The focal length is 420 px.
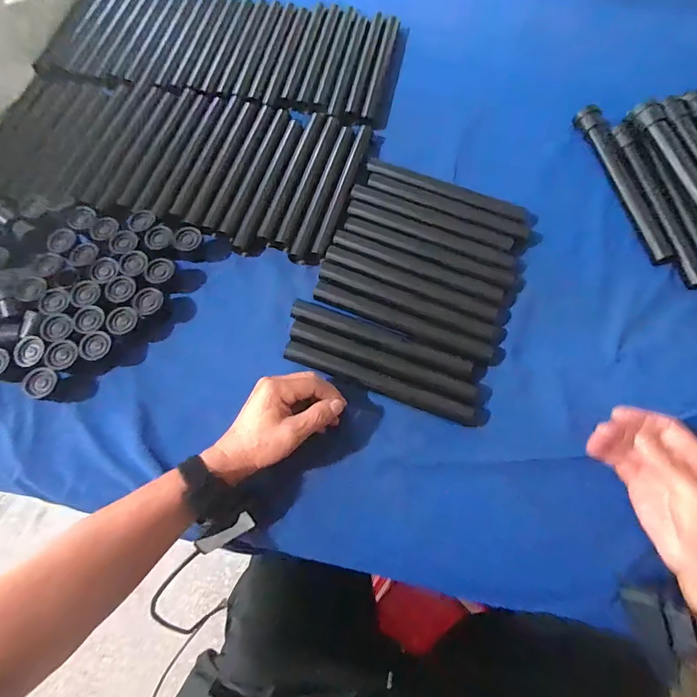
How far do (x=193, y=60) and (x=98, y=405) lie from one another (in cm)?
57.3

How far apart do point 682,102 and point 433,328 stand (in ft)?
1.52

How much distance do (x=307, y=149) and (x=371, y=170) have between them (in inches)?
4.11

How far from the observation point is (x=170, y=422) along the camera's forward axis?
1.638 feet

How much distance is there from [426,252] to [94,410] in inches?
17.52

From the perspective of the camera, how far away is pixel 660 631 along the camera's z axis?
0.34m

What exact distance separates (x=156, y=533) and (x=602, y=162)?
2.319 ft

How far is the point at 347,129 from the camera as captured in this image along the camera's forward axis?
1.991 ft

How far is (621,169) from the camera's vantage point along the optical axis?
561 mm

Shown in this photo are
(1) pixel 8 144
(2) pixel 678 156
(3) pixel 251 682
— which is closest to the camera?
(3) pixel 251 682

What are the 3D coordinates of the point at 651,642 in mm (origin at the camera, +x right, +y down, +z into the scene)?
(254, 247, 345)

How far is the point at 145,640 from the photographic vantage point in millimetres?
1059

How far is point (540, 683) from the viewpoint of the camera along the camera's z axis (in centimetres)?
51.7

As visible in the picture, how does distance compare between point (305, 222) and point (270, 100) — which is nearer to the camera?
point (305, 222)

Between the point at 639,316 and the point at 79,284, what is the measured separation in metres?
0.68

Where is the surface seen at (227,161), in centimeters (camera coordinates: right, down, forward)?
(-17.1, -26.5, 59.1)

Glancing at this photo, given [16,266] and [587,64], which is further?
[587,64]

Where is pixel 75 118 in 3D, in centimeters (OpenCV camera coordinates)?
(-41.6, -35.0, 64.0)

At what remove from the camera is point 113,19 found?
0.73m

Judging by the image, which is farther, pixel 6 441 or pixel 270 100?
pixel 270 100

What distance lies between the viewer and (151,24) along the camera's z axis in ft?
2.38

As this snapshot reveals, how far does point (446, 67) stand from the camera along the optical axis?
0.66 meters

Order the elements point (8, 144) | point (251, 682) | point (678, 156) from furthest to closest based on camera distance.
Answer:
1. point (8, 144)
2. point (678, 156)
3. point (251, 682)
